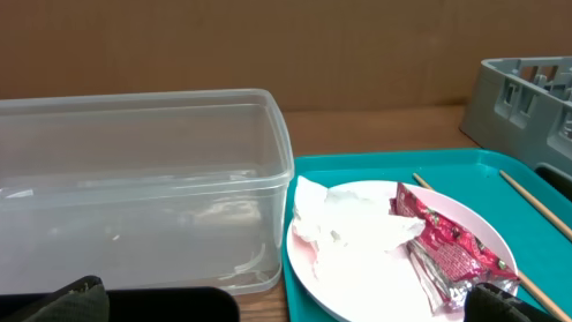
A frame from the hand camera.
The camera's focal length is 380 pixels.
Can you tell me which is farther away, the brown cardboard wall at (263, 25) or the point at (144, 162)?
brown cardboard wall at (263, 25)

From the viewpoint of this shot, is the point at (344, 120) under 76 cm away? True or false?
true

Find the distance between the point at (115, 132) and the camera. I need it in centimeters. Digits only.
40.4

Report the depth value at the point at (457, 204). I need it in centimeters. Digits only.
36.1

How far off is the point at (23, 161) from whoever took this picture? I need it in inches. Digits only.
16.0

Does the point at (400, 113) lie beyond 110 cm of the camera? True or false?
false

